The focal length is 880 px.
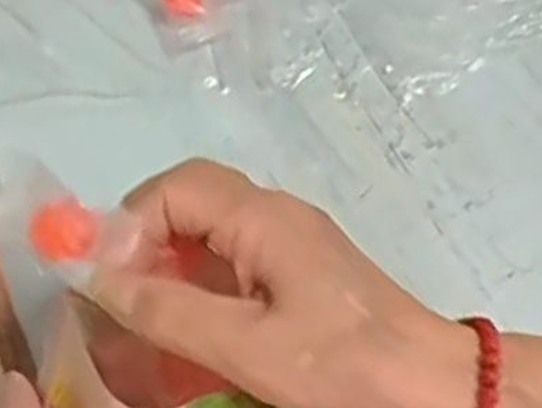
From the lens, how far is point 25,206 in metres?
0.294

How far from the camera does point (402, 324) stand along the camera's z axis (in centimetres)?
25.7

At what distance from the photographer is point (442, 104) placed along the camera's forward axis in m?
0.455

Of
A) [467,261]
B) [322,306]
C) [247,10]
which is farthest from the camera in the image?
[247,10]

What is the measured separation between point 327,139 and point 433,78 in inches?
2.62

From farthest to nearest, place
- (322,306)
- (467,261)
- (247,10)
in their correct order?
(247,10) > (467,261) > (322,306)

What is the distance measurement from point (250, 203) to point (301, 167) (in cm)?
17.6

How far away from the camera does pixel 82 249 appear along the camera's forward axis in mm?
280

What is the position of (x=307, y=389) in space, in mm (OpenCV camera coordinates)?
(10, 53, 253)

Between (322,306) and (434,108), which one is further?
(434,108)

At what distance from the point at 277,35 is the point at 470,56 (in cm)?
10.6

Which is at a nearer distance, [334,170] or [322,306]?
[322,306]

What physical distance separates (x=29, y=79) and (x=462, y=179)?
0.235 meters

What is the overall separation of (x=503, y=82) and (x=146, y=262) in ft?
0.848

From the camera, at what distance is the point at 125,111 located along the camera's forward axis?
1.524 feet

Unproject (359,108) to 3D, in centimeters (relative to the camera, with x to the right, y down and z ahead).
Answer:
(4.7, -5.0, 45.9)

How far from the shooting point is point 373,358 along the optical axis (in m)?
0.251

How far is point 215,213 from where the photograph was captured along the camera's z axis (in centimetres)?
27.4

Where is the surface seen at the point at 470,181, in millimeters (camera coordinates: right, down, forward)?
(101, -12, 440)

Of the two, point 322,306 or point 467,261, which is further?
point 467,261

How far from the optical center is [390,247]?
42.7cm

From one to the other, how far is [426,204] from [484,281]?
0.048m

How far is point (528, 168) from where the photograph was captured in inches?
17.38
